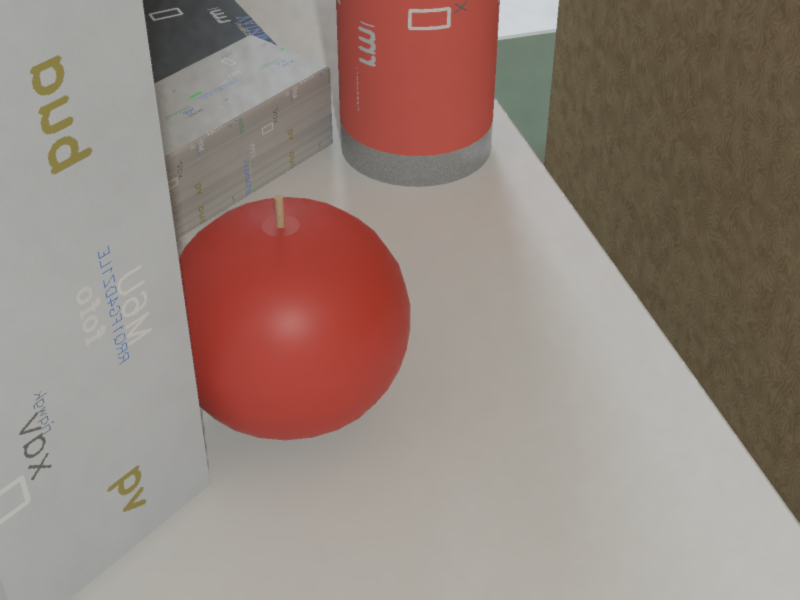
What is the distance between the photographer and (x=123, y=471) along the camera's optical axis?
0.340m

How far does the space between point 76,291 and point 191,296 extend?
6.3 cm

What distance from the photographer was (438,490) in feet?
1.238

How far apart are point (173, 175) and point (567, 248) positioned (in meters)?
0.153

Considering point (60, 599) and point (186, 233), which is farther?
point (186, 233)

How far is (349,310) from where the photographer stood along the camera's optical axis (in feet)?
1.159

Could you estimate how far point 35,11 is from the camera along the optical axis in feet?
0.834

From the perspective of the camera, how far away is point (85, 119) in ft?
0.910

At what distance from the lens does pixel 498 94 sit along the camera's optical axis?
6.892 ft

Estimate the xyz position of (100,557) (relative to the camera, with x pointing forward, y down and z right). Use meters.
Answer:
(0.348, 0.073, -0.085)

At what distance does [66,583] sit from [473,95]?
25.1cm

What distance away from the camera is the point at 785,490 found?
0.875 m

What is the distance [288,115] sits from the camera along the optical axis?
0.500 metres

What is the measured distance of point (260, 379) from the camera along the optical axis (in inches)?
13.84

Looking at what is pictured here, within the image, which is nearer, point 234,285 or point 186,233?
point 234,285

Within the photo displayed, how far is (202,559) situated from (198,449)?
1.27 inches

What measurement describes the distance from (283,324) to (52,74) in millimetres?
108

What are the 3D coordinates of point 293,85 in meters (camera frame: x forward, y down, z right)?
(0.496, -0.087, -0.043)

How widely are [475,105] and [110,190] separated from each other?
0.231 m

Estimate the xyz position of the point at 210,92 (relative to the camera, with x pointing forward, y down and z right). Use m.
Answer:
(0.491, -0.083, -0.076)

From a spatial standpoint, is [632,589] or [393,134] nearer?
[632,589]
